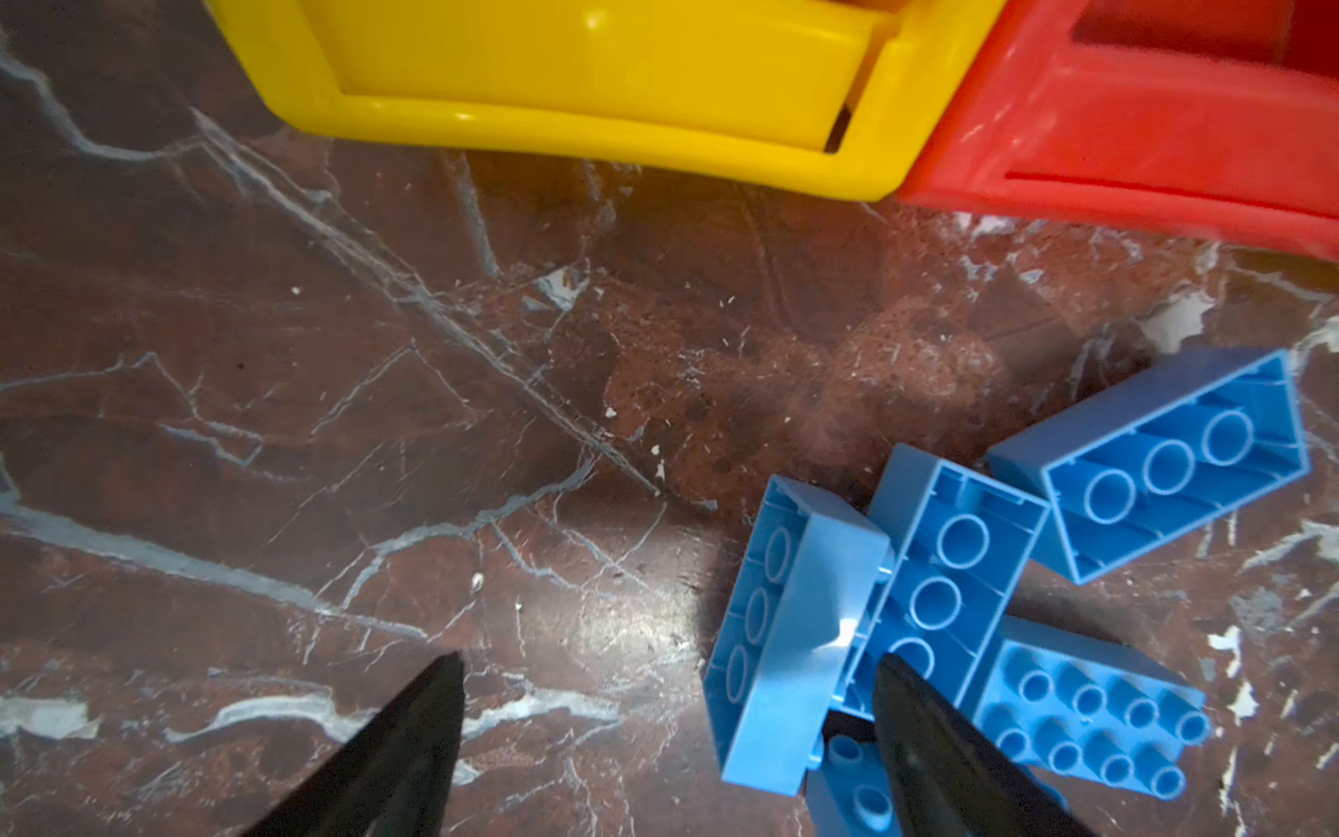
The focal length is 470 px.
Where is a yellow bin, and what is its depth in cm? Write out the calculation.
Pixel: (792, 94)
Opposite edges: (263, 99), (949, 99)
Apparent size = 949 − 263 = 686 px
True size ≈ 11.9 cm
Distance = focal length × true size ÷ apparent size = 470 × 11.9 ÷ 686 = 8.2 cm
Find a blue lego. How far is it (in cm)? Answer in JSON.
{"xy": [1178, 446], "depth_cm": 11.6}
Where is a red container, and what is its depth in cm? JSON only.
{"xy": [1146, 114], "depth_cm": 8.4}
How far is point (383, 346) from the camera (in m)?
0.121
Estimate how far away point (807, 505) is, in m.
0.107
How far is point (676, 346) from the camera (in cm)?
12.6
